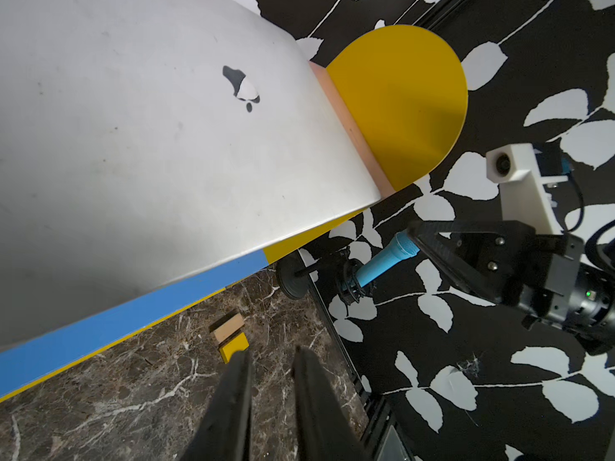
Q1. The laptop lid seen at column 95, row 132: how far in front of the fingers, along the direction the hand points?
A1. 50 mm

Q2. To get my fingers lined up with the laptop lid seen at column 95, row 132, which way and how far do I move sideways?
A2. 71 mm to the left

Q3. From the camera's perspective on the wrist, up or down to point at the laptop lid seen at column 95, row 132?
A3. up

